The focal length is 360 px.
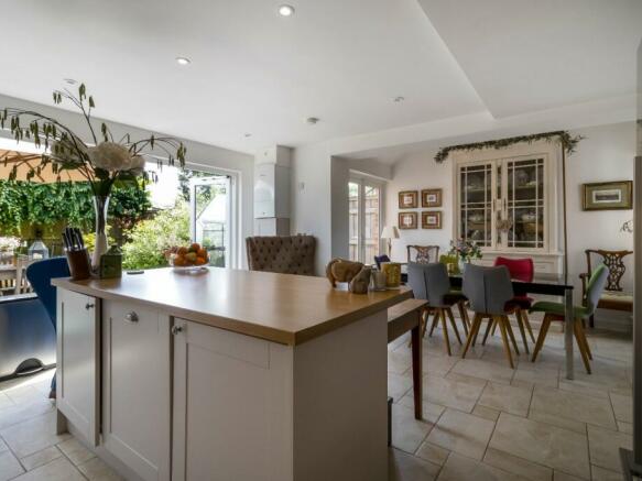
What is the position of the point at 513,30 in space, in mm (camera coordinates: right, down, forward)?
(1139, -1243, 2089)

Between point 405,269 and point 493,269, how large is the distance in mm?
1258

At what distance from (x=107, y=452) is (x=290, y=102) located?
3007 mm

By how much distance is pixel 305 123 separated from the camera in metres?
4.11

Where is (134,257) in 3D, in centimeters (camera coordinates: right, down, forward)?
(-330, 29, 635)

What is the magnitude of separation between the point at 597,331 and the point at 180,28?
5.12m

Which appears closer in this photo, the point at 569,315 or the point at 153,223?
the point at 569,315

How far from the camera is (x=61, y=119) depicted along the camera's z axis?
140 inches

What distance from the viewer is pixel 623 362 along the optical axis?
10.4 feet

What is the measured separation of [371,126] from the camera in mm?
4212

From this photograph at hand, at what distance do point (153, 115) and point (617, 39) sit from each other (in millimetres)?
3903

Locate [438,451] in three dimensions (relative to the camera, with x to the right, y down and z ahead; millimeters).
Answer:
(630, 1129, 1894)

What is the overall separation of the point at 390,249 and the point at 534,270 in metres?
2.31

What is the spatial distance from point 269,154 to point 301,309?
13.8 feet

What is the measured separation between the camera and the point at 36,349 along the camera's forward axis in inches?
121

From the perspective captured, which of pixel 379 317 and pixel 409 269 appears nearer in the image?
pixel 379 317

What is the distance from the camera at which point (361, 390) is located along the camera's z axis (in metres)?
1.34

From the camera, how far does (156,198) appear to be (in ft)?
21.9

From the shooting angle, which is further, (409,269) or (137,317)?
(409,269)

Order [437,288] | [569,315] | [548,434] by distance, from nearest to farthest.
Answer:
[548,434] → [569,315] → [437,288]

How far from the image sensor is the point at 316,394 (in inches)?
43.5

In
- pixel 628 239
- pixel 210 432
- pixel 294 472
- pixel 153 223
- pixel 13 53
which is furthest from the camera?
pixel 153 223

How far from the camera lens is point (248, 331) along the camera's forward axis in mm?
1050
